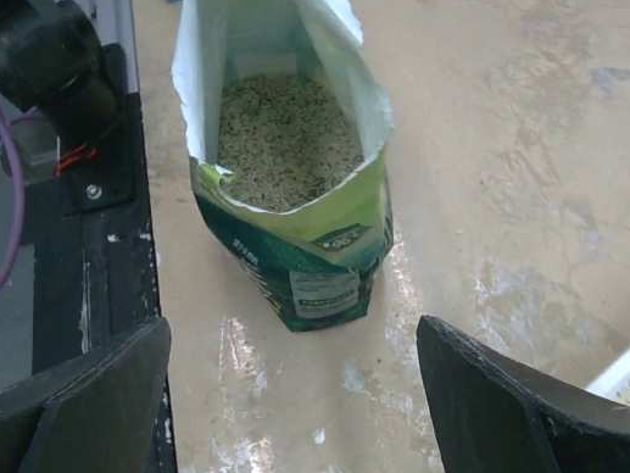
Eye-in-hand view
<question>how far do the fingers have to go forward to get to the bag at pixel column 250, row 21</question>
<answer>13.2 centimeters.</answer>
<question>How far does the bag at pixel column 250, row 21 sit to either side of the jaws?</question>
<answer>1.9 centimeters to the left.</answer>
